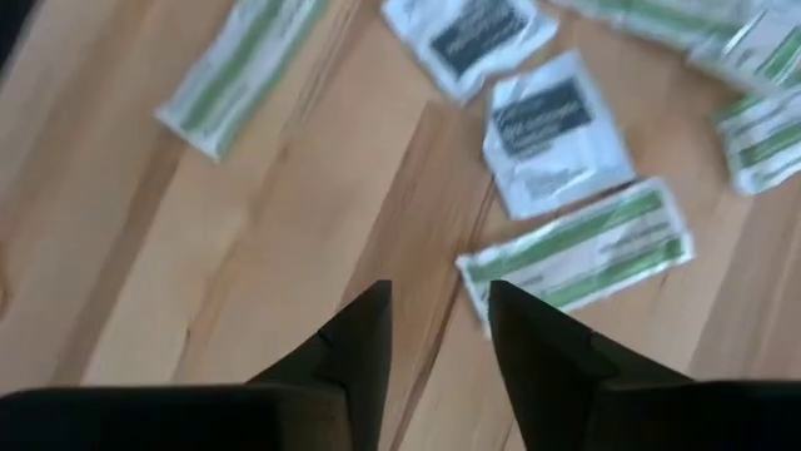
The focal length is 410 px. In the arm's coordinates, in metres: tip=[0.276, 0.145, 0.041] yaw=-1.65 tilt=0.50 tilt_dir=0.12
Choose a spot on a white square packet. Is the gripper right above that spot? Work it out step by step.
White square packet: at (553, 130)
Where the gripper would land: (448, 289)
Offset right in the image: about 0.041 m
Offset up in the image: about 0.062 m
Image right, in the arm's axes = (cos(yaw), sin(yaw)) = (cos(-1.65), sin(-1.65)) = (-0.079, -0.997)
Image up, in the arm's axes = (-sin(yaw), cos(yaw)) = (0.997, -0.079)
Move = offset right * image right + offset up * image up = 0.041 * (-0.079, -0.997) + 0.062 * (0.997, -0.079) = (0.059, -0.046) m
New position = tip + move = (0.276, 0.145) + (0.059, -0.046) = (0.335, 0.099) m
Length of the move = sqrt(0.059^2 + (-0.046)^2) = 0.075 m
Lined up (within 0.02 m)? 0.075 >= 0.02, so no
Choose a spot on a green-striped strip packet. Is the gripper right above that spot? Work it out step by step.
Green-striped strip packet: at (578, 256)
Where the gripper would land: (448, 289)
Offset right in the image: about 0.049 m
Offset up in the image: about 0.013 m
Image right, in the arm's axes = (cos(yaw), sin(yaw)) = (cos(-1.65), sin(-1.65)) = (-0.079, -0.997)
Image up, in the arm's axes = (-sin(yaw), cos(yaw)) = (0.997, -0.079)
Move = offset right * image right + offset up * image up = 0.049 * (-0.079, -0.997) + 0.013 * (0.997, -0.079) = (0.009, -0.050) m
New position = tip + move = (0.276, 0.145) + (0.009, -0.050) = (0.285, 0.095) m
Length of the move = sqrt(0.009^2 + (-0.050)^2) = 0.051 m
Lined up (within 0.02 m)? 0.051 >= 0.02, so no
